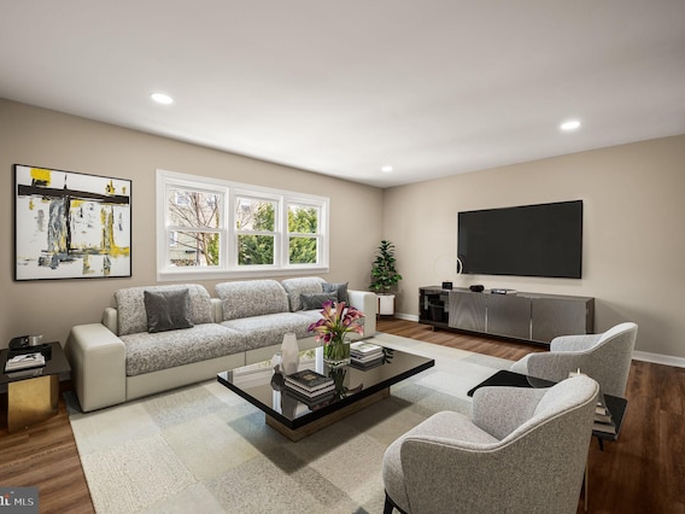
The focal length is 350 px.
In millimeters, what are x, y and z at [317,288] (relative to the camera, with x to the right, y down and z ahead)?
(-372, 479, 5186)

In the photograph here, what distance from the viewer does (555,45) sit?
88.6 inches

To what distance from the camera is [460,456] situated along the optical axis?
1144mm

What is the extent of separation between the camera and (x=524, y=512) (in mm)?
1078

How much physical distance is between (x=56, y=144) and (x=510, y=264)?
579cm

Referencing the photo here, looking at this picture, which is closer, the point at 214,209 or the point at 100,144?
the point at 100,144

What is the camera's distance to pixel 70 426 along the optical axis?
2481 millimetres

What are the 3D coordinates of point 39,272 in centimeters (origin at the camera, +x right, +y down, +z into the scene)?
(-284, 14, 323)

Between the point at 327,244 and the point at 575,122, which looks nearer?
the point at 575,122

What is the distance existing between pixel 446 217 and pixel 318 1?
15.3 ft

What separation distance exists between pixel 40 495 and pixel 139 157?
3215 mm

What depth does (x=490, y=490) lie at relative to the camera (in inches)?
43.6

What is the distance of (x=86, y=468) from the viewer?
6.59 ft

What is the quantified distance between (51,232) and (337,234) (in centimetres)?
391

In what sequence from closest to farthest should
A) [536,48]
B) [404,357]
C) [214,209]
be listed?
1. [536,48]
2. [404,357]
3. [214,209]

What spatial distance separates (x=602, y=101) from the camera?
10.1 feet

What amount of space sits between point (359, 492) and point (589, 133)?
14.1ft

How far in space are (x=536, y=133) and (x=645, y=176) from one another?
5.11 feet

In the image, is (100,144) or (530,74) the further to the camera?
(100,144)

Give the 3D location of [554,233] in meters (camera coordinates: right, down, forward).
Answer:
(2.96, -0.33, 4.85)

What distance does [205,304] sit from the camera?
3.95 m

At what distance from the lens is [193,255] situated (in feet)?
14.6

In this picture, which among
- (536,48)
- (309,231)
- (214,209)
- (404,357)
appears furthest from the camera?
(309,231)
